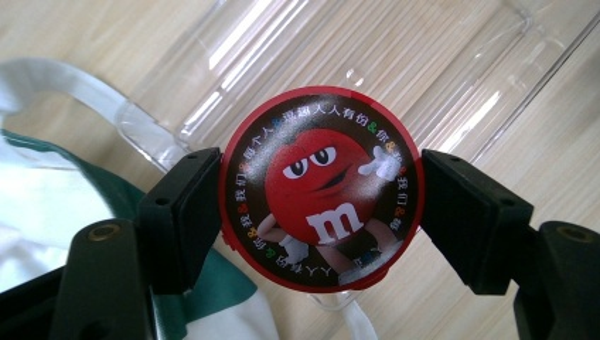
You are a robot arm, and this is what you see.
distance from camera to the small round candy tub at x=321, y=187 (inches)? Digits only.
3.4
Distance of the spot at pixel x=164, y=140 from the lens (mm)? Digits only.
235
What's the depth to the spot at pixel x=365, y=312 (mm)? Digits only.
243
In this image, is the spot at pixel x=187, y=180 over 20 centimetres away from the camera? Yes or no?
no
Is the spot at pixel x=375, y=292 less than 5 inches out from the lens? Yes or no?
no
